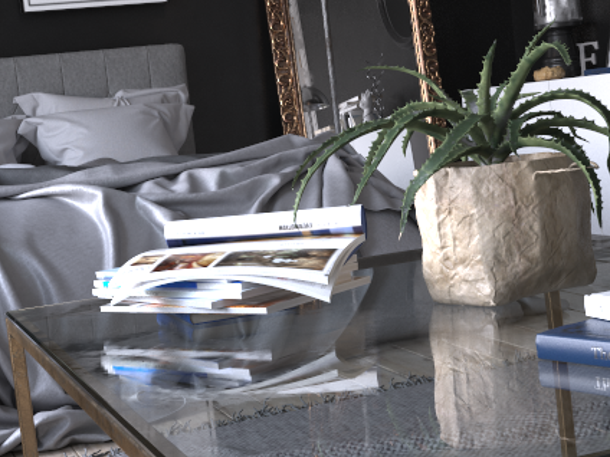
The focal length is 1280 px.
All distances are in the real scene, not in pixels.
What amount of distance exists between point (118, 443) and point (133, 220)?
2.90 m

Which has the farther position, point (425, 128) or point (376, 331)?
point (425, 128)

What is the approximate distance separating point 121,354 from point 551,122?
0.67 meters

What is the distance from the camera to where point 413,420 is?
3.82 feet

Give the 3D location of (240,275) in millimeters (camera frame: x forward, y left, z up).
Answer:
(1751, 88, -64)

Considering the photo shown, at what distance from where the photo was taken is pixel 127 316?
2017 mm

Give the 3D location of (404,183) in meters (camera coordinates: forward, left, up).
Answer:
(7.25, -0.57, 0.26)

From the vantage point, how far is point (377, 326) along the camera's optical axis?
5.50 feet

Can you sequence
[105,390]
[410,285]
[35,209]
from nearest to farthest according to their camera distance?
[105,390] < [410,285] < [35,209]

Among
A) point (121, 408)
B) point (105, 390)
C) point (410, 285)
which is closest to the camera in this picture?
point (121, 408)

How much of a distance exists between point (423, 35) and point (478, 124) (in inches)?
221

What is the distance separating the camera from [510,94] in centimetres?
171

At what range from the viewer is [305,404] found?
50.2 inches

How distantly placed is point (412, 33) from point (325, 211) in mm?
5489

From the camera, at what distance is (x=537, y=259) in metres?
1.71

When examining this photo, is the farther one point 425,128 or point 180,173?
point 180,173

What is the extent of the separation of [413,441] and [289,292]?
2.48 feet

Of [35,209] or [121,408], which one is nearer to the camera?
[121,408]

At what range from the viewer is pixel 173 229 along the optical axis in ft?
6.61

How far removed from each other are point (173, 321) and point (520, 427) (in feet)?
2.98

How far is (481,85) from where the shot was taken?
5.75 ft

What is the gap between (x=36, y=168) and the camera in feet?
15.1

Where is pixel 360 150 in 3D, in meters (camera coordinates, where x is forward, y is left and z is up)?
(7.17, -0.31, 0.44)
